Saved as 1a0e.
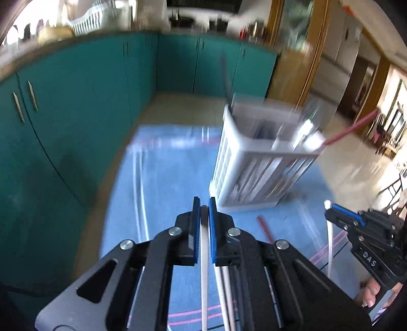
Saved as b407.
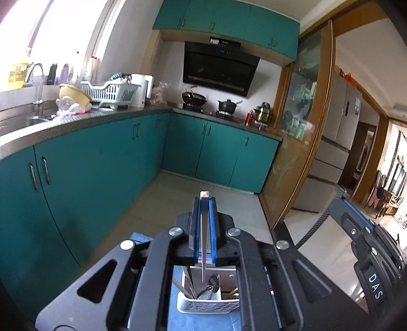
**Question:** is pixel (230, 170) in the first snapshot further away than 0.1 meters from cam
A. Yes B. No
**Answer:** A

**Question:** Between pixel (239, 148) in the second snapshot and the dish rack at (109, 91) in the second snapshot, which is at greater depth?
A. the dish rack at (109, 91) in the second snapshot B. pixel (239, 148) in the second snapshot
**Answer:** B

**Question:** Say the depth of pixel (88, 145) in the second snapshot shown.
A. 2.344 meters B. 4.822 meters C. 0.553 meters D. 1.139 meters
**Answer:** C

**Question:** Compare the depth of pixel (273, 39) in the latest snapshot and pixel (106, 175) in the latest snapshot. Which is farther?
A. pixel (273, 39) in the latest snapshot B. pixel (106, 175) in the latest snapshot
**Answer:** A

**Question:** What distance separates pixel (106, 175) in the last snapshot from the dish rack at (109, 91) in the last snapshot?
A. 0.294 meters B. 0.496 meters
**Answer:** B

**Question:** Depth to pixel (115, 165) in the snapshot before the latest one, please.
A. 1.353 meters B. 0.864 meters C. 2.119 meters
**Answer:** B

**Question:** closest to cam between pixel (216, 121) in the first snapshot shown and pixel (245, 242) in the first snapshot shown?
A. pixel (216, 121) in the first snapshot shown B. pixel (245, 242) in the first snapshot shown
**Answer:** B

